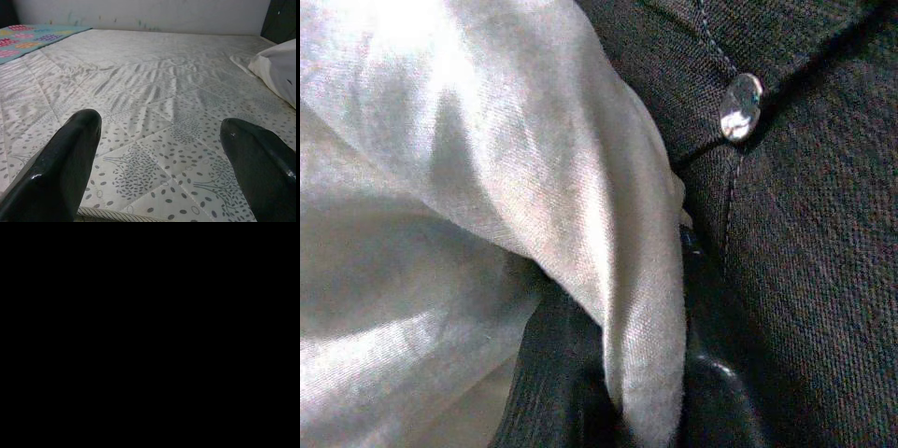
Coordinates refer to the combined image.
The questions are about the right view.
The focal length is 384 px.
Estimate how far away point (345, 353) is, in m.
0.071
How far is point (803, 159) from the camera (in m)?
0.068
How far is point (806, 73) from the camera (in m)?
0.063
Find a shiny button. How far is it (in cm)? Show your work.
Location: (739, 104)
Edge pixels: (735, 143), (747, 73)
Size in pixels = √((747 − 735)² + (143 − 73)²) = 71 px
Real size ≈ 1.4 cm
Distance from the camera = focal length × real size / size in pixels = 384 × 1.4 / 71 = 7.6 cm
